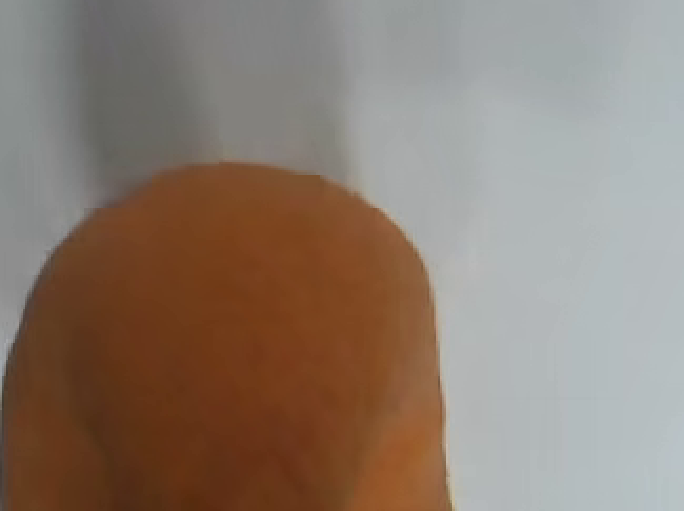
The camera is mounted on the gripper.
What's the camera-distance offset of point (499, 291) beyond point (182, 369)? ~8.3 centimetres
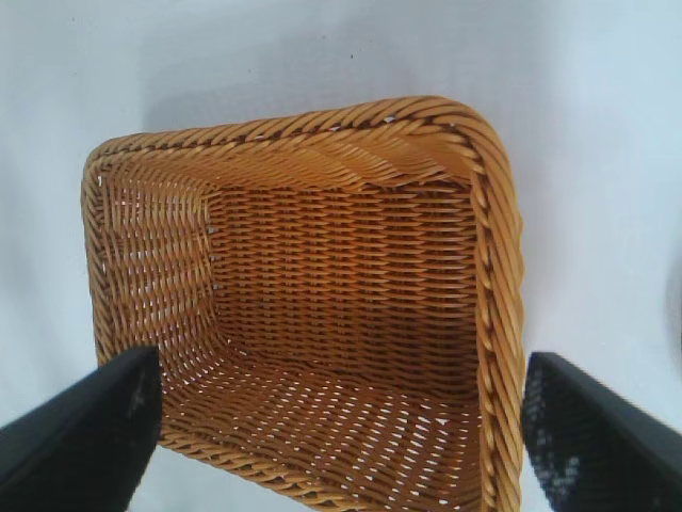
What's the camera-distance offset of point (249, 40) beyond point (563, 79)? ~9.7 centimetres
